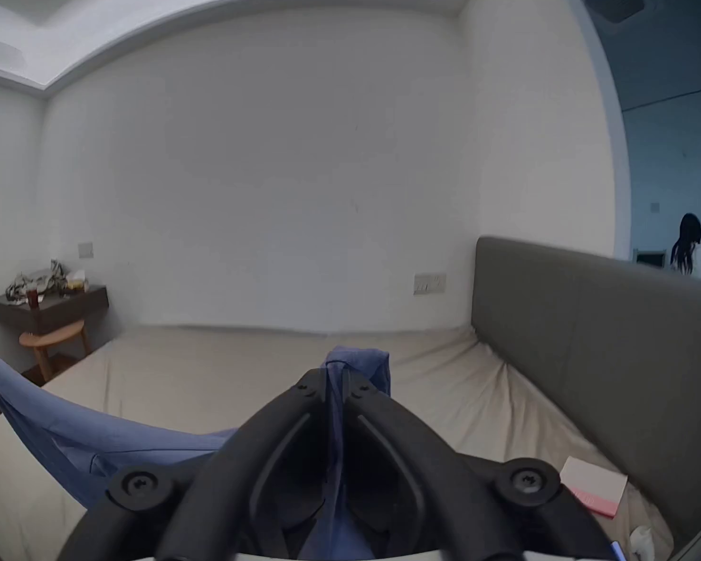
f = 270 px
Measured from the camera, point x=313, y=208 is 1.29 m away.
Measured from the camera, point x=194, y=197 is 1.23 m away.
Measured from the camera, point x=311, y=201 is 1.28 m away.
Measured from the camera, point x=119, y=328 is 1.37 m away.
Measured from the camera, point x=394, y=277 is 1.40 m away.
